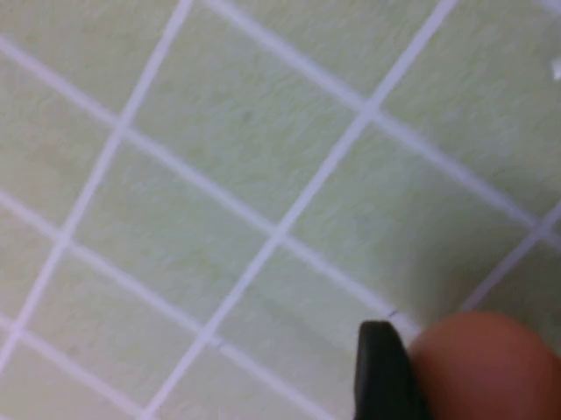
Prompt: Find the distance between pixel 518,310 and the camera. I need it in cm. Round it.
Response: About 14 cm from the camera.

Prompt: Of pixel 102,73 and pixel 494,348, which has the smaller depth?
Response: Pretty sure it's pixel 494,348.

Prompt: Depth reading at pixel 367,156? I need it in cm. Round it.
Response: 13 cm, roughly.

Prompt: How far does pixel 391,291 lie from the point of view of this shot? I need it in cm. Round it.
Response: I'd estimate 14 cm.

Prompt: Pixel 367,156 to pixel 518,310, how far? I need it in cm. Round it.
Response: They're about 6 cm apart.

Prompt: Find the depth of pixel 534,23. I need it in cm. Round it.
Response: About 12 cm from the camera.

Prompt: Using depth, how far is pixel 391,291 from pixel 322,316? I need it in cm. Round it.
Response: Around 2 cm, point to point.

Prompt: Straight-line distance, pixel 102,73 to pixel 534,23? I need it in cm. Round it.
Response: ~10 cm

